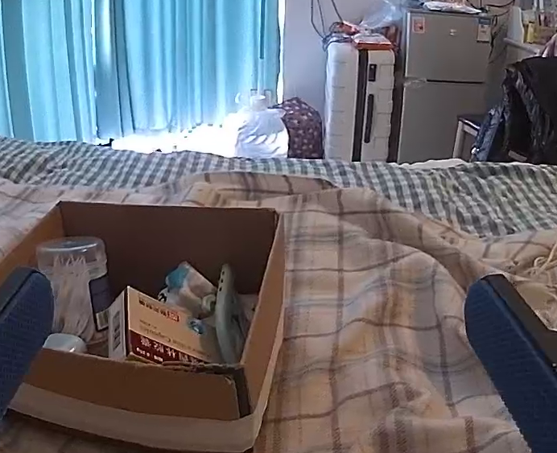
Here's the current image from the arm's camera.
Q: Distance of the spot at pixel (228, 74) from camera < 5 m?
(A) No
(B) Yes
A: (B) Yes
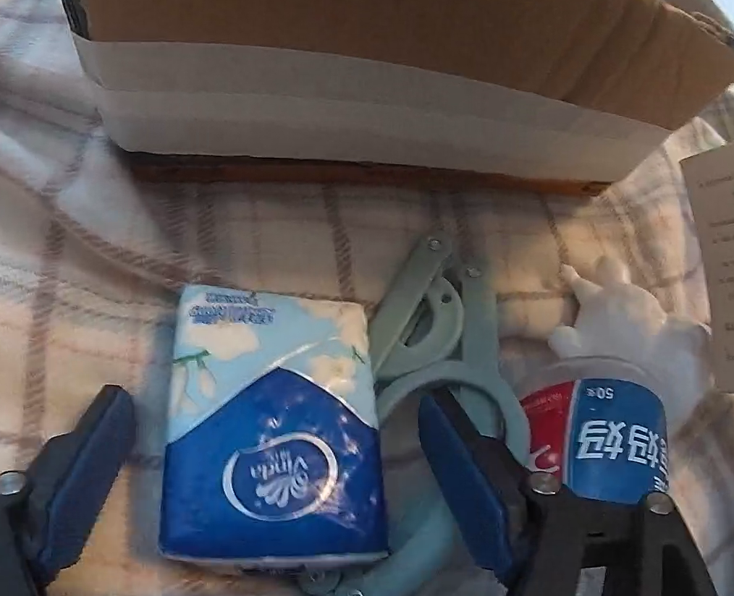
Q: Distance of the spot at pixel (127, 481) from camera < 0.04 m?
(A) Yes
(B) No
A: (B) No
